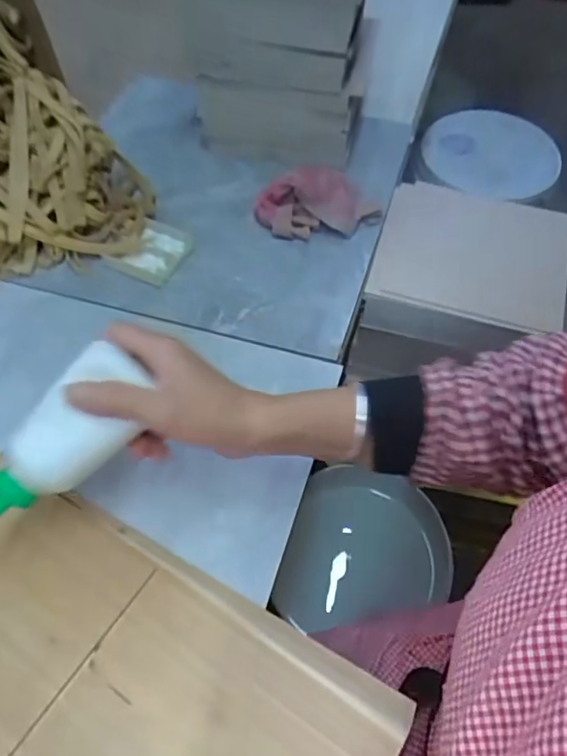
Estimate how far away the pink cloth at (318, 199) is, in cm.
60.9
